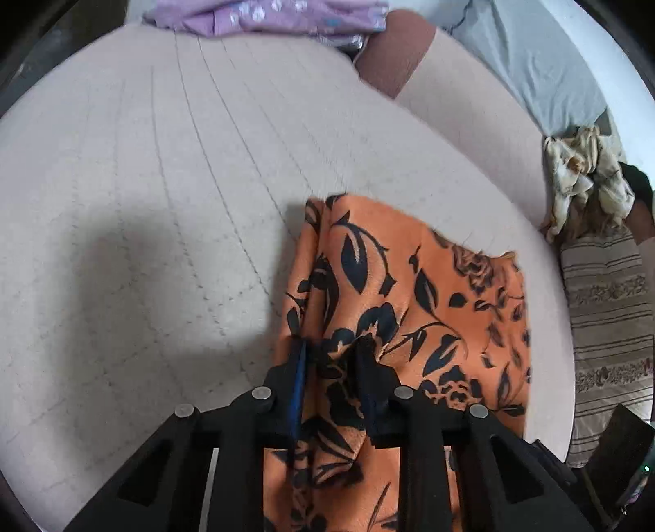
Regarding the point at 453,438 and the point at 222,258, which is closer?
the point at 453,438

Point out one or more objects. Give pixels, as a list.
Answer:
- crumpled lilac floral cloth (266, 16)

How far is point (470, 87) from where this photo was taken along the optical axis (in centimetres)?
32.8

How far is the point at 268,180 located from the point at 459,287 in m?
0.170

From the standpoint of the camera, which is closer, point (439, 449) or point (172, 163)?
point (439, 449)

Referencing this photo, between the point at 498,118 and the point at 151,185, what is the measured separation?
0.615m

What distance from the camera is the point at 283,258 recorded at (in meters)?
0.165

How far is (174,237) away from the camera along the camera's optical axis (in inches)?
5.31

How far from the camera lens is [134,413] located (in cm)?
9.1

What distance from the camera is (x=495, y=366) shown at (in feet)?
0.542

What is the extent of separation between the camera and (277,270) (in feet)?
0.526

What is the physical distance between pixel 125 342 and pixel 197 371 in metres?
0.046

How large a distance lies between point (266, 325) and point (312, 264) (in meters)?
0.046

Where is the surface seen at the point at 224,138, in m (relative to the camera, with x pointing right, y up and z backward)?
(-0.087, 0.120, -0.176)

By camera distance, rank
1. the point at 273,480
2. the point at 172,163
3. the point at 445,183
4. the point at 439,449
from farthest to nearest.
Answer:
1. the point at 445,183
2. the point at 172,163
3. the point at 273,480
4. the point at 439,449

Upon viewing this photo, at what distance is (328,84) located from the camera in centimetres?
28.5

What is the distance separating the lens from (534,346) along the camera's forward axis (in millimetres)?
326

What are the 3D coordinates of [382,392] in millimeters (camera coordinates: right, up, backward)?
(19, -39, -79)
